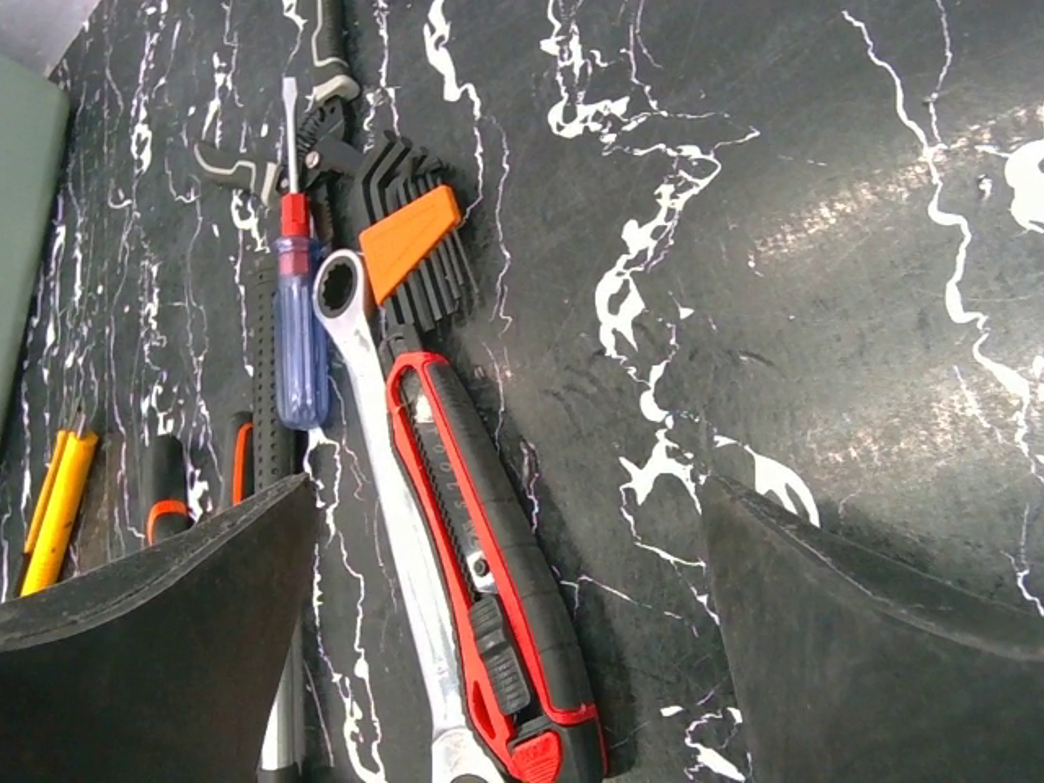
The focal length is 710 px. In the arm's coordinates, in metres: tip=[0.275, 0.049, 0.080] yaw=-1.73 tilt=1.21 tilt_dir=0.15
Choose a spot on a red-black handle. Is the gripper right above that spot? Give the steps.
Red-black handle: pixel (530, 702)
Where the gripper would land: (639, 501)
Gap right in the image: about -0.027 m
Gap up in the image: about -0.055 m
Image right, in the arm's axes = (cos(yaw), sin(yaw)) = (cos(-1.73), sin(-1.73)) = (-0.159, -0.987)
Image up, in the arm's axes = (-sin(yaw), cos(yaw)) = (0.987, -0.159)
Move = gap right * image right + gap up * image up = -0.027 * (-0.159, -0.987) + (-0.055) * (0.987, -0.159) = (-0.050, 0.035) m
New position = tip + move = (0.275, 0.049) + (-0.050, 0.035) = (0.225, 0.084) m
Length of the move = sqrt((-0.050)^2 + 0.035^2) = 0.061 m
Lined up (within 0.02 m)? 0.061 >= 0.02, so no
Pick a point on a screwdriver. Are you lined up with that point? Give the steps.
Screwdriver: pixel (299, 341)
Where the gripper would land: (639, 501)
Gap right in the image: about -0.145 m
Gap up in the image: about 0.073 m
Image right, in the arm's axes = (cos(yaw), sin(yaw)) = (cos(-1.73), sin(-1.73)) = (-0.159, -0.987)
Image up, in the arm's axes = (-sin(yaw), cos(yaw)) = (0.987, -0.159)
Move = gap right * image right + gap up * image up = -0.145 * (-0.159, -0.987) + 0.073 * (0.987, -0.159) = (0.095, 0.132) m
New position = tip + move = (0.275, 0.049) + (0.095, 0.132) = (0.370, 0.181) m
Length of the move = sqrt(0.095^2 + 0.132^2) = 0.163 m
Lined up (within 0.02 m)? 0.163 >= 0.02, so no
